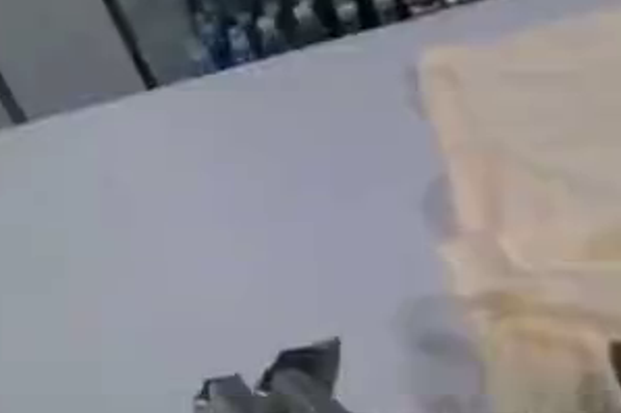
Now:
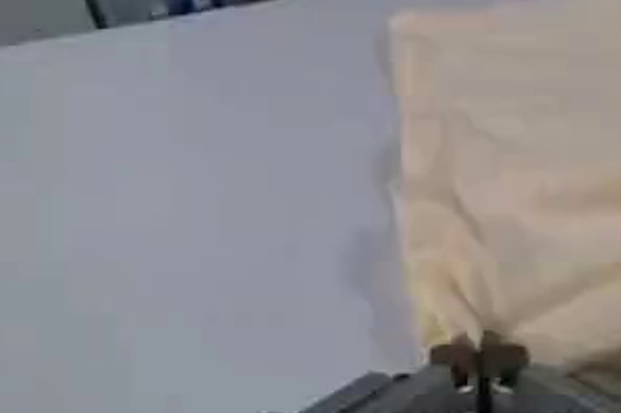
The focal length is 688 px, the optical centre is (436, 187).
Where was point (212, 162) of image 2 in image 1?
[268, 222]
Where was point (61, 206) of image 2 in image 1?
[125, 277]
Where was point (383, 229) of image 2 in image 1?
[444, 283]
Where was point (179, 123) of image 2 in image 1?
[232, 182]
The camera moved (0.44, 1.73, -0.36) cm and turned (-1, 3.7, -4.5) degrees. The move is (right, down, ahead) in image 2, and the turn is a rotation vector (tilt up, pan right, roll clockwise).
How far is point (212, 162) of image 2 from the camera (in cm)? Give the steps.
Match in image 1: (268, 222)
Lens distortion: small
Without the rotation = (268, 222) rotated by (1, -3.7, 4.5) degrees = (218, 195)
Parallax in y = 195 − 162 = 33 px
Pixels from centre = 195 − 187 = 8 px
Depth = (focal length × move down − pixels from centre × move ahead) / parallax = (688 × 1.73 − 8 × (-0.36)) / 33 = (1190.24 − (-2.88)) / 33 = 1193.12 / 33 = 36.2 cm
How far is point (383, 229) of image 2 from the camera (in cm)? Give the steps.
Match in image 1: (444, 283)
Lens distortion: small
Without the rotation = (444, 283) rotated by (1, -3.7, 4.5) degrees = (393, 270)
Parallax in y = 270 − 229 = 41 px
Pixels from centre = 270 − 187 = 83 px
Depth = (focal length × move down − pixels from centre × move ahead) / parallax = (688 × 1.73 − 83 × (-0.36)) / 41 = (1190.24 − (-29.88)) / 41 = 1220.12 / 41 = 29.8 cm
